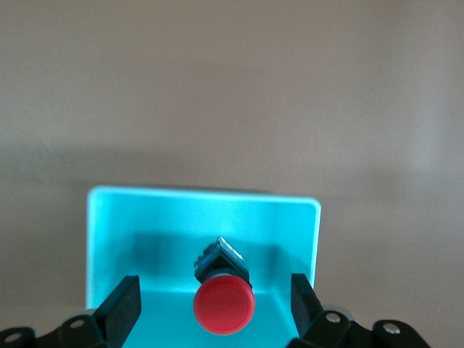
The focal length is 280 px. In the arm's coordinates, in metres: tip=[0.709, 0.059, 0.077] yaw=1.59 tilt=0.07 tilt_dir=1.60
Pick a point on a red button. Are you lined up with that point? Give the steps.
Red button: pixel (225, 302)
Spot straight below the gripper: (216, 272)
Gap right in the picture ≈ 0.005 m
Gap up in the picture ≈ -0.015 m
Picture right, in the arm's axes = (cos(yaw), sin(yaw)) = (cos(1.59), sin(1.59)) = (-0.019, 1.000)
Picture up, in the arm's axes = (-sin(yaw), cos(yaw)) = (-1.000, -0.019)
Move = gap right · picture right + gap up · picture up = 0.005 · (-0.019, 1.000) + (-0.015) · (-1.000, -0.019) = (0.015, 0.005) m
Goal = tip + move = (0.709, 0.059) + (0.015, 0.005) = (0.724, 0.064) m
Distance to move = √(0.015² + 0.005²) = 0.016 m
Lined up (within 0.02 m)? 0.016 < 0.02, so yes
